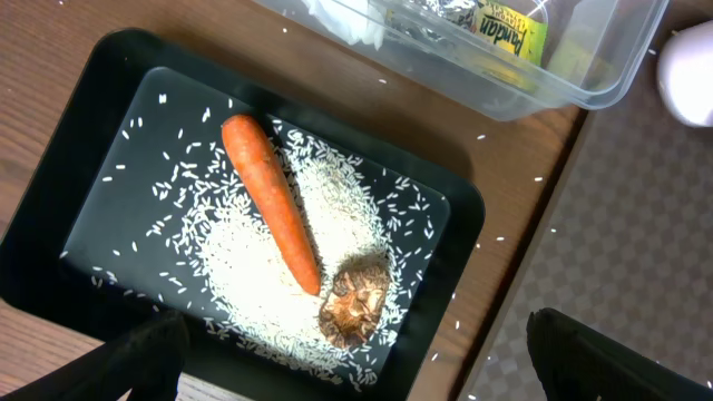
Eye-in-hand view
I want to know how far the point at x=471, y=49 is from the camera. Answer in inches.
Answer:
7.5 inches
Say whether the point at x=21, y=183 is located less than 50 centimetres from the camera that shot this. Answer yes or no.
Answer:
yes
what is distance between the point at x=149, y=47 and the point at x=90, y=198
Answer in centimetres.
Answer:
11.4 centimetres
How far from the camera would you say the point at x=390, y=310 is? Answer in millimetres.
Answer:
276 millimetres
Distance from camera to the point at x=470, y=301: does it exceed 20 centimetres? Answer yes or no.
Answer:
yes
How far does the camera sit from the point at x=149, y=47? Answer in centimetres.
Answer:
23.5 centimetres
